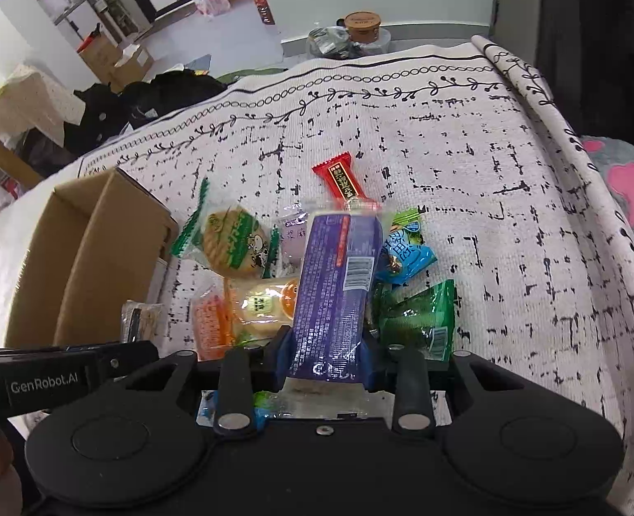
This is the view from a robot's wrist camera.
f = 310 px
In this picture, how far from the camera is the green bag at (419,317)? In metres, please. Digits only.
0.17
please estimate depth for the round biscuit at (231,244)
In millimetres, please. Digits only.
193
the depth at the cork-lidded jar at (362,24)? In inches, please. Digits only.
34
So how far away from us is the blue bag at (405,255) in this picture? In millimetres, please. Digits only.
192
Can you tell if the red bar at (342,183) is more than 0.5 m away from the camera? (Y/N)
N
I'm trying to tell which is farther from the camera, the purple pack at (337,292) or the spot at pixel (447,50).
spot at pixel (447,50)
